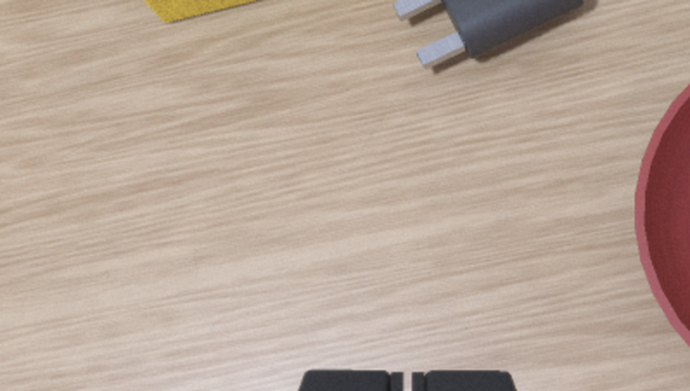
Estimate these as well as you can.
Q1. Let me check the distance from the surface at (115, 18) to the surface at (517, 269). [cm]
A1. 19.3

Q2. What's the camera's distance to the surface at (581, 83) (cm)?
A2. 38.2

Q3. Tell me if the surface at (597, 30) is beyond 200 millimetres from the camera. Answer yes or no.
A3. Yes.

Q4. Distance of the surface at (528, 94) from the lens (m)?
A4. 0.386

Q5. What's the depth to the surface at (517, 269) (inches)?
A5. 14.5

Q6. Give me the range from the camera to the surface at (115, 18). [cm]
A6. 44.1

